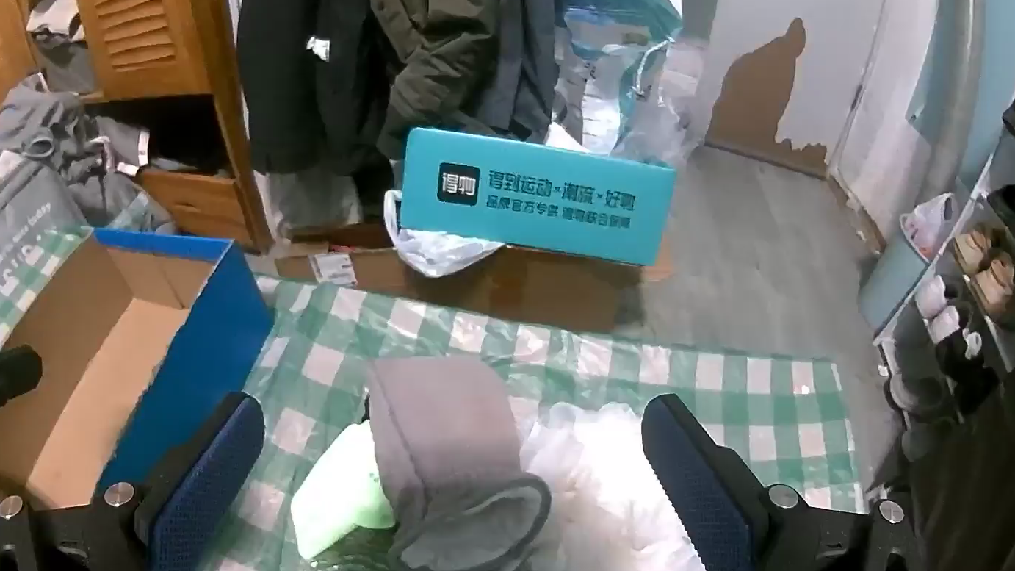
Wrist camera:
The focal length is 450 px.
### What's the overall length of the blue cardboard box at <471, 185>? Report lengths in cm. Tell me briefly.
Approximately 35 cm.

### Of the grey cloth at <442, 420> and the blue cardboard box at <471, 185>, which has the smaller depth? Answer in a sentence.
The grey cloth is in front.

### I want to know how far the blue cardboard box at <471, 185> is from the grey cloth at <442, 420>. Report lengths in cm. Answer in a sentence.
It comes to 35 cm.

